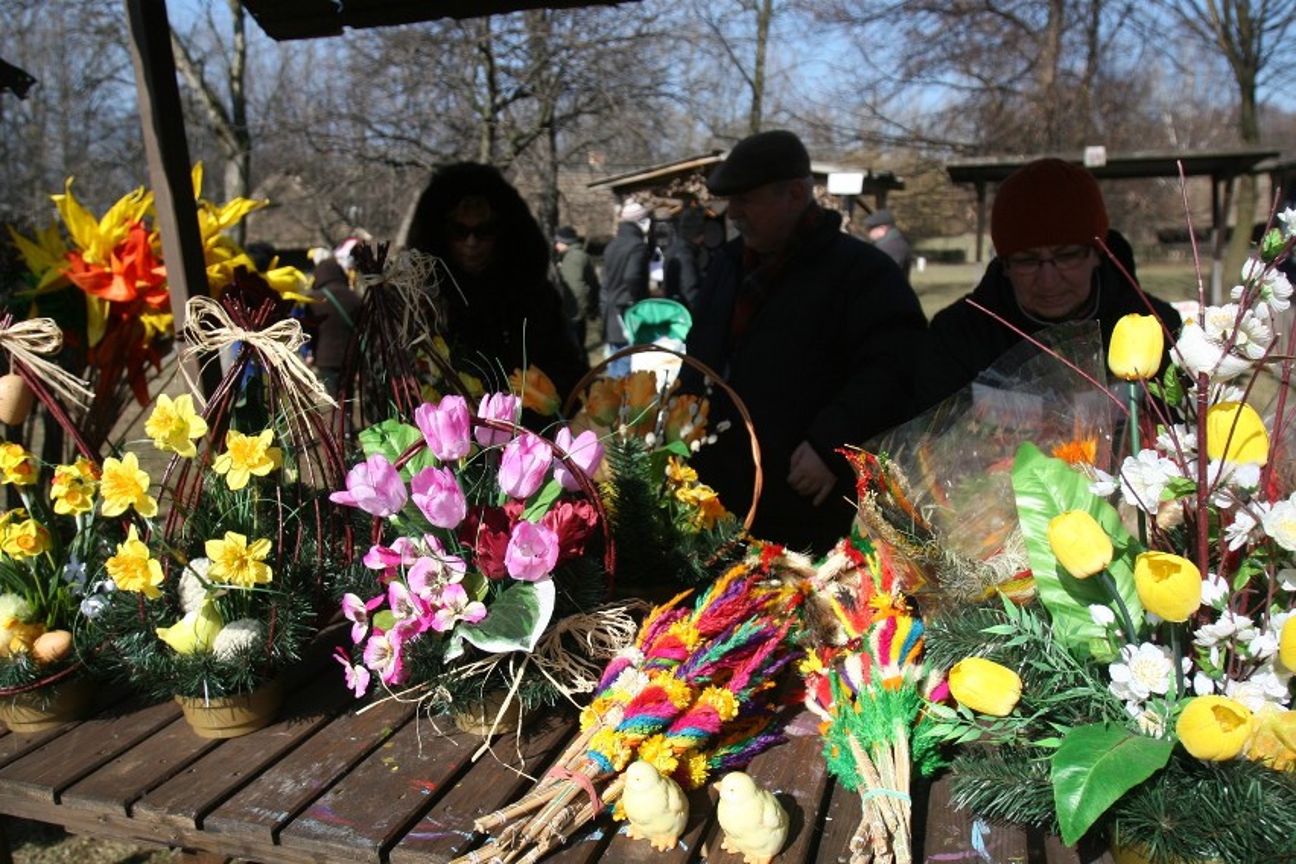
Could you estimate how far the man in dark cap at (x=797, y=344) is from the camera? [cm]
252.8
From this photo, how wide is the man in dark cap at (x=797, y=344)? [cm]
44.6
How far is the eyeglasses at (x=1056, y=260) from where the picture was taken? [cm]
208.9
